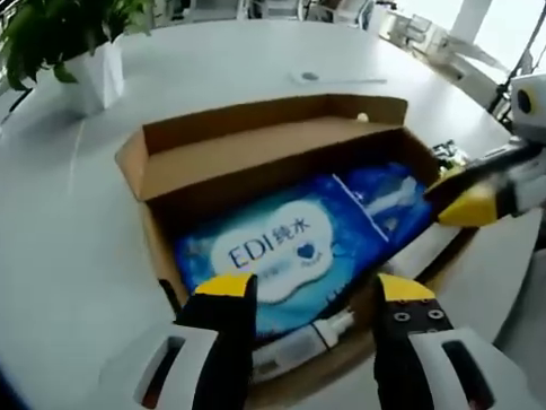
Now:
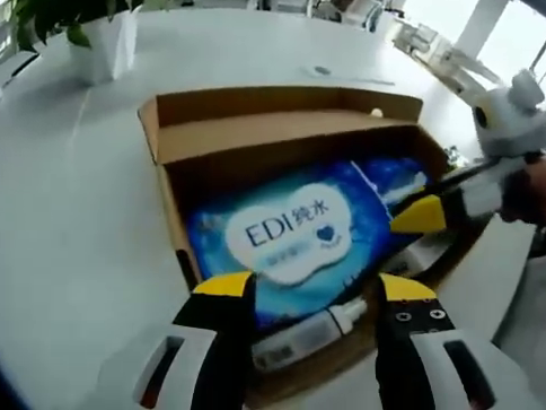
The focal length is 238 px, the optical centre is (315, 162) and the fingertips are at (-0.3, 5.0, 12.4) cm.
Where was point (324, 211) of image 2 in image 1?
[304, 229]
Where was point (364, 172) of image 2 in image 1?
[347, 184]
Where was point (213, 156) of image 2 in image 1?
[194, 186]
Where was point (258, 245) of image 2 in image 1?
[241, 266]
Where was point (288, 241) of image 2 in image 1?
[269, 261]
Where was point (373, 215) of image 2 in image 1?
[356, 228]
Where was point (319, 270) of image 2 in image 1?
[301, 287]
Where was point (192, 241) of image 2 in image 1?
[179, 266]
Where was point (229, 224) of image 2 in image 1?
[215, 247]
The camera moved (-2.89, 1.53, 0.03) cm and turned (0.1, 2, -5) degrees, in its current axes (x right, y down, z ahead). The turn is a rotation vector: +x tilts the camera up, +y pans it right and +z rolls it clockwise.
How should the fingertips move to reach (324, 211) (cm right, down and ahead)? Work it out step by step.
Same point in image 1: (304, 229)
Lens distortion: small
With the camera's turn undone = (304, 229) rotated by (-0.1, -2, 5) degrees = (290, 228)
Parallax in x = 290 − 324 = -34 px
Pixels from centre = 290 − 315 = -25 px
Depth = (focal length × move right − pixels from centre × move ahead) / parallax = (238 × (-2.89) − (-25) × 0.03) / (-34) = (-687.82 − (-0.75)) / (-34) = -687.07 / (-34) = 20.2 cm
Right of the camera = (x − centre x) × depth / focal length = (324 − 315) × 20.2 / 238 = 0.8 cm
Down from the camera = (y − centre y) × depth / focal length = (211 − 162) × 20.2 / 238 = 4.2 cm
From the fingertips = (right, down, depth) − fingertips = (0.8, 4.2, 20.2) − (-0.3, 5.0, 12.4) = (1.1, -0.8, 7.8) cm
Between the fingers? no
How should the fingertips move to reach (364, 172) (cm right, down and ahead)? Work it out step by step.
Same point in image 1: (347, 184)
Lens distortion: small
With the camera's turn undone = (347, 184) rotated by (-0.1, -2, 5) degrees = (337, 187)
Parallax in x = 337 − 364 = -27 px
Pixels from centre = 337 − 315 = 22 px
Depth = (focal length × move right − pixels from centre × move ahead) / parallax = (238 × (-2.89) − 22 × 0.03) / (-27) = (-687.82 − 0.66) / (-27) = -688.48 / (-27) = 25.5 cm
Right of the camera ≈ 5.4 cm
Down from the camera ≈ 1.1 cm
From the fingertips = (right, down, depth) − fingertips = (5.4, 1.1, 25.5) − (-0.3, 5.0, 12.4) = (5.7, -3.9, 13.1) cm
Between the fingers? no
